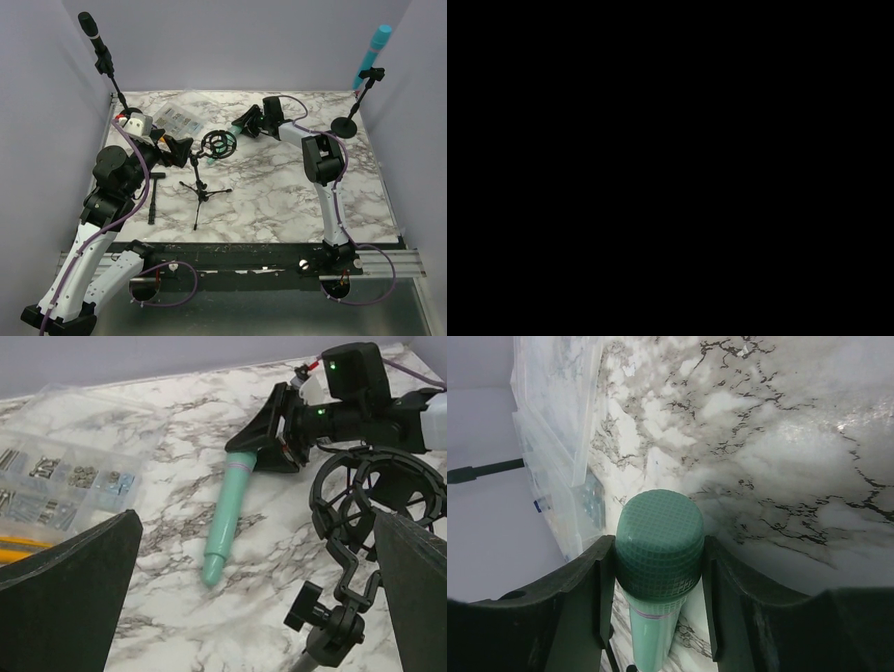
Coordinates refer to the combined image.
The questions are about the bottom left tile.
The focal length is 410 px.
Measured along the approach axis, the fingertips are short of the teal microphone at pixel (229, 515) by 22.3cm.
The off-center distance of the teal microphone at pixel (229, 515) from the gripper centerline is 5.7cm left.
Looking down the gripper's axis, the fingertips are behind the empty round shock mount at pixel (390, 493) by 7.5cm.
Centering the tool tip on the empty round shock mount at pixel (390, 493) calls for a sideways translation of 7.8cm right.
